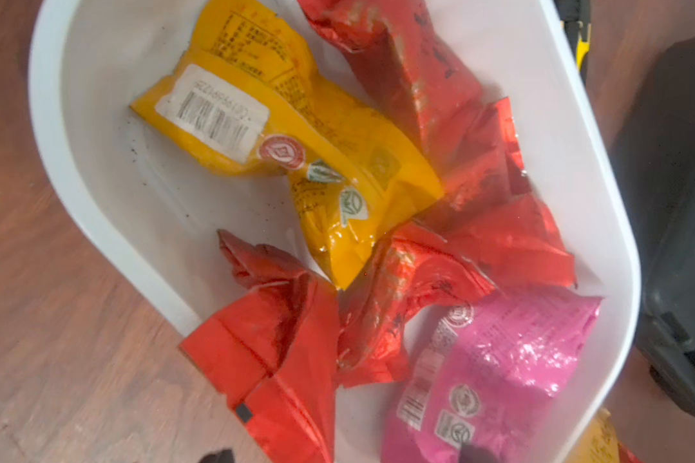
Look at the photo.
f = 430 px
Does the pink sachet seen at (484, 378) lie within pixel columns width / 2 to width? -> yes
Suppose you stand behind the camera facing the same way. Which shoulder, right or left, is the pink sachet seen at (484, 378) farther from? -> left
